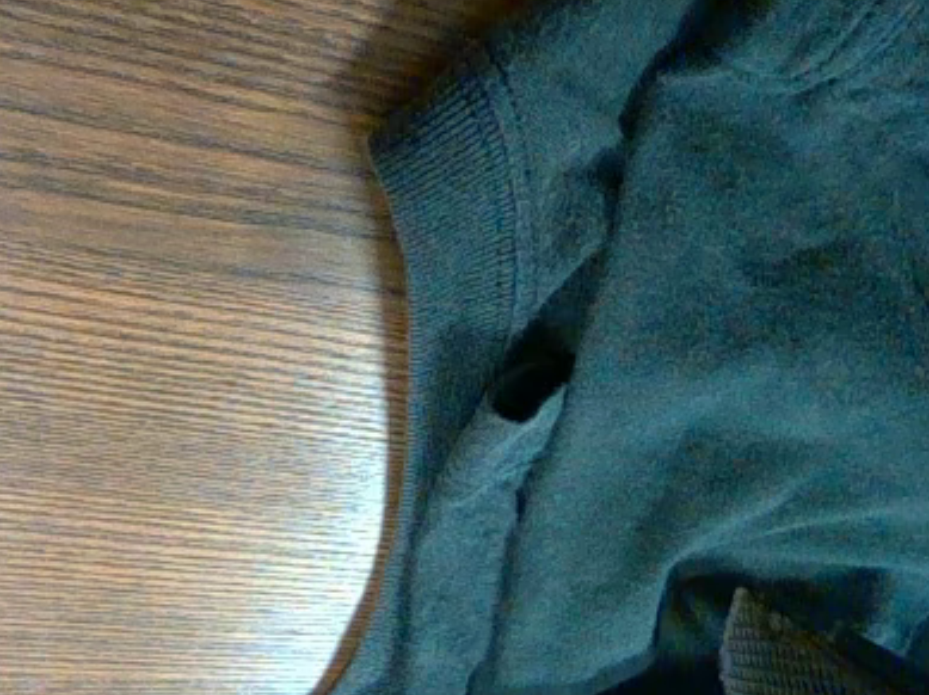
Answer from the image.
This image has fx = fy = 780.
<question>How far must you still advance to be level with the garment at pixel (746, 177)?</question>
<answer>About 76 mm.</answer>
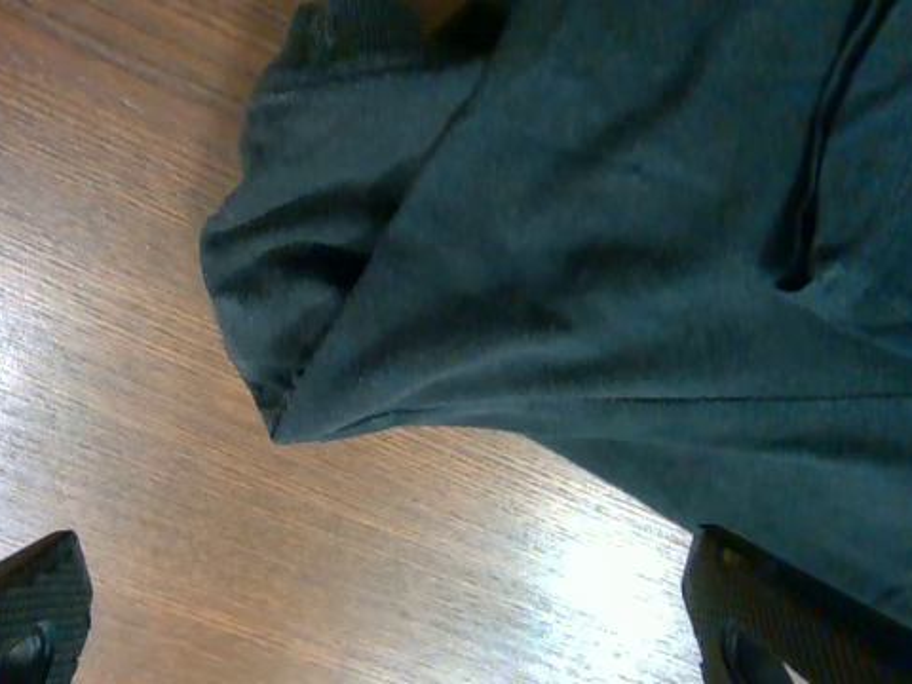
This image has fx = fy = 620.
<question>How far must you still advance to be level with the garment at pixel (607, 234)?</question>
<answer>About 101 mm.</answer>
